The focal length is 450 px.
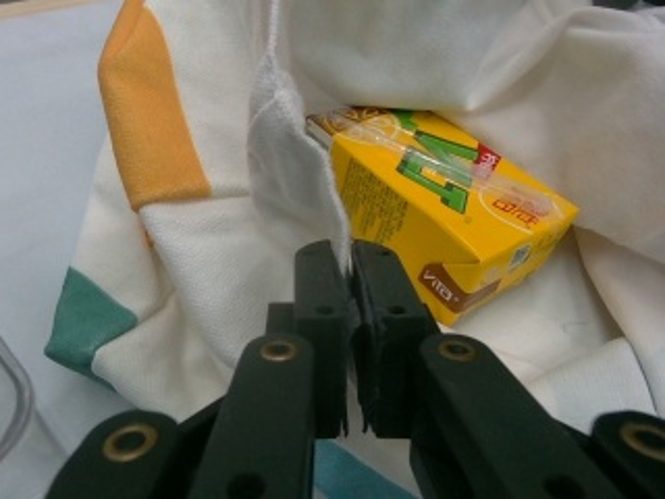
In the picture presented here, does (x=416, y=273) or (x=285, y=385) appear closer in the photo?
(x=285, y=385)

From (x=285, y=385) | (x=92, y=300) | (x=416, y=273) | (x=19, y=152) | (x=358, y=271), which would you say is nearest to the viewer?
(x=285, y=385)

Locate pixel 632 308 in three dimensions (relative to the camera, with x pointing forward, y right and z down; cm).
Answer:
(19.8, 12.6, 2.5)

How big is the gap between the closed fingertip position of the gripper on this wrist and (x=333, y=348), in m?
0.035

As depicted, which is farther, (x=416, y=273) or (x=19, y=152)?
(x=19, y=152)

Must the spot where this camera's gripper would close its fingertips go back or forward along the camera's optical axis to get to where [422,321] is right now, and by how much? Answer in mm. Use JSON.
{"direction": "back", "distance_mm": 33}

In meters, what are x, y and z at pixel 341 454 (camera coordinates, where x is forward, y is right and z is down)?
(0.120, 0.002, 0.054)

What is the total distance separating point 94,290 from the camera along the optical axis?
0.473ft

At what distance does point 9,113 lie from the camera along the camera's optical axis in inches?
9.12

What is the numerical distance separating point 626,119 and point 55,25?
349mm

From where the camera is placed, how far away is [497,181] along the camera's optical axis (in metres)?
0.197

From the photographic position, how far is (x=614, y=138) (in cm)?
19.6

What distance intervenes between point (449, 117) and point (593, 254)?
0.304ft

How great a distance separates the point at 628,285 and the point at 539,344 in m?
0.049

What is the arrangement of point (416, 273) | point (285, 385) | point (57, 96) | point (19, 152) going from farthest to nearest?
1. point (57, 96)
2. point (19, 152)
3. point (416, 273)
4. point (285, 385)

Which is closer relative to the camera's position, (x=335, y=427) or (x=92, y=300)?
(x=335, y=427)

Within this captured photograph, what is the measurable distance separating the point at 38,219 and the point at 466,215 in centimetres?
18.1

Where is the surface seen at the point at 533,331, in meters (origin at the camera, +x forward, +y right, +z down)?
(0.199, 0.085, 0.035)

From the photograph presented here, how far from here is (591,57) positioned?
196mm

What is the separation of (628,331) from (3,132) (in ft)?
1.012

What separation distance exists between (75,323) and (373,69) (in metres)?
0.152

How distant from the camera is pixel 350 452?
118 millimetres

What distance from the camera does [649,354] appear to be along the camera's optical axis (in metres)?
0.184

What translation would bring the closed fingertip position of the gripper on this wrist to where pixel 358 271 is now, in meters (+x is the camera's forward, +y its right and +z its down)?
(-0.015, 0.004, -0.003)

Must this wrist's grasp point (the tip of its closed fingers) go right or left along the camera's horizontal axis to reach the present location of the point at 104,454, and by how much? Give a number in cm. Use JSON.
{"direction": "left", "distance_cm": 2.9}

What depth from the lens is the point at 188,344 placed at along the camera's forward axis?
149mm

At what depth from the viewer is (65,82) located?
259mm
